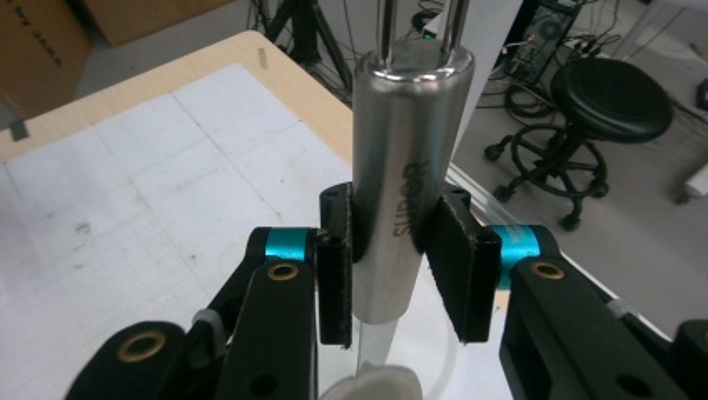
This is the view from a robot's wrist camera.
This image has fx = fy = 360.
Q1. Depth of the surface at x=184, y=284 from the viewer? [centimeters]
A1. about 43.4 cm

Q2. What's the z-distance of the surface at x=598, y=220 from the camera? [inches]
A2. about 51.4 in

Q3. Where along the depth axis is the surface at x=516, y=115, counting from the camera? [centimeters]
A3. about 155.9 cm

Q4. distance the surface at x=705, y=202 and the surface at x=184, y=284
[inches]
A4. about 71.5 in

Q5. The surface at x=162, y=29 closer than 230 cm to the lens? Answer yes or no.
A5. yes

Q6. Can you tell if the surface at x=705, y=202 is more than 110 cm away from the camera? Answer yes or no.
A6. yes

